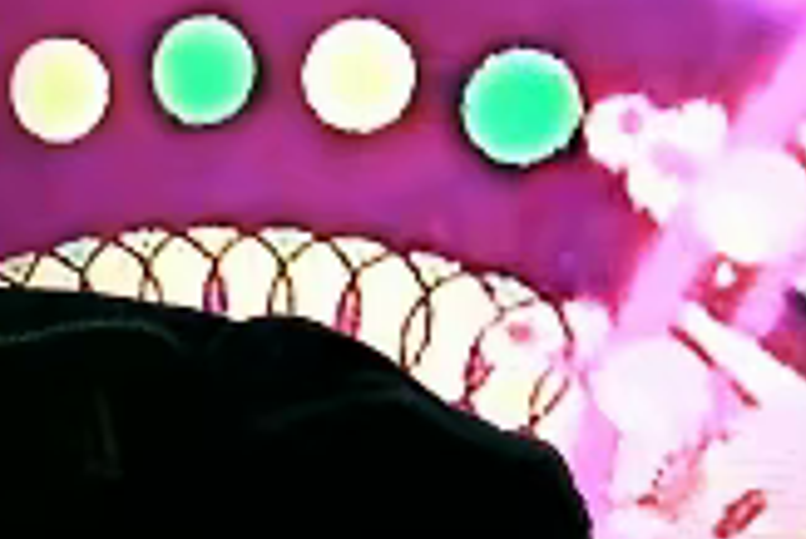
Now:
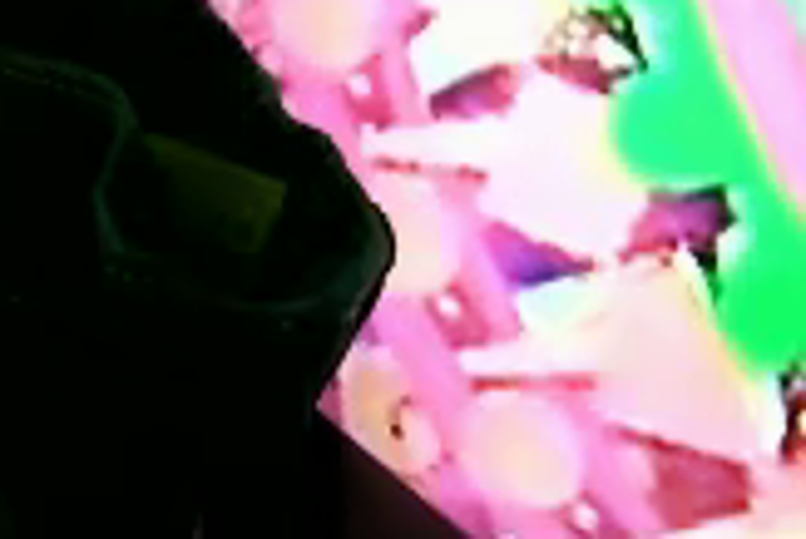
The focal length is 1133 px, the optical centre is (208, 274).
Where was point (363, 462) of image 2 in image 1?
on the gripper
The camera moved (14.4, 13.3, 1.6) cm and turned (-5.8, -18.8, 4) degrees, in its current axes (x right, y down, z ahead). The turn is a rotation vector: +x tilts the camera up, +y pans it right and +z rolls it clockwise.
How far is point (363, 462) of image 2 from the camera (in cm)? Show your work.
In image 1: it moves with the camera, so can't triangulate
Depth ≈ 14.1 cm
